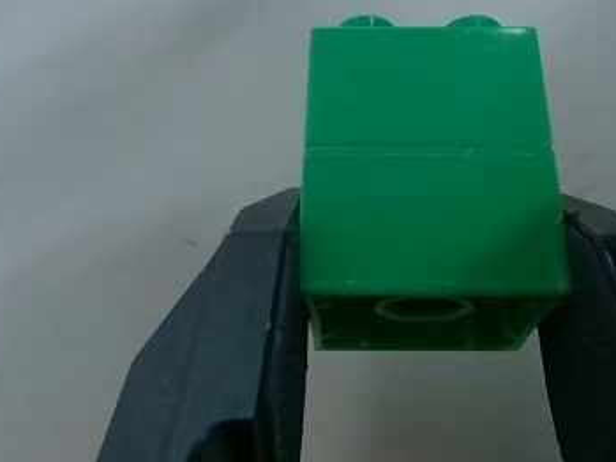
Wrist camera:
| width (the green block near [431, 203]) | 3.1 centimeters. |
